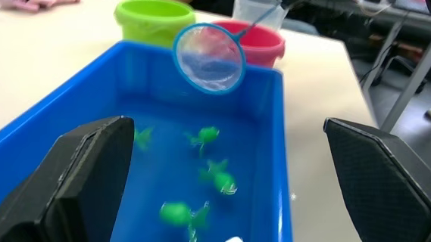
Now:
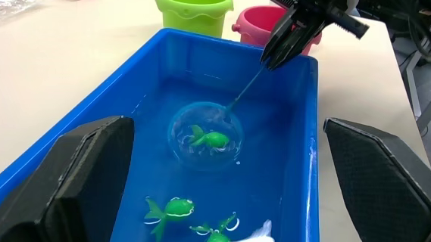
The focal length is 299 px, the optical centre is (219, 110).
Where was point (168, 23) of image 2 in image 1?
[127, 36]
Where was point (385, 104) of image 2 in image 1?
[348, 118]
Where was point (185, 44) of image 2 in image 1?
[144, 57]
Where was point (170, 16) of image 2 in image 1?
[130, 29]
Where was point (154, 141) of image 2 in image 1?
hidden
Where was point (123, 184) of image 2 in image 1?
on the gripper
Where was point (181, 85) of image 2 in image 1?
[141, 101]
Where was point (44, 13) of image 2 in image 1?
out of view
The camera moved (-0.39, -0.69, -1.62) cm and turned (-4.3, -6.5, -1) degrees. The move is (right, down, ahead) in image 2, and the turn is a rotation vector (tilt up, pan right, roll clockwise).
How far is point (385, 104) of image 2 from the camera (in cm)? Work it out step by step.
In image 1: (348, 118)
Lens distortion: small
Without the rotation = (348, 118) rotated by (4.3, 6.5, 1) degrees = (391, 98)
Disparity in x = 391 − 385 = 6 px, too small to triangulate
Estimated depth ≈ 41.2 cm
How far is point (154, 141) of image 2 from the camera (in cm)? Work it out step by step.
In image 1: hidden, so can't triangulate
Estimated depth ≈ 29.2 cm
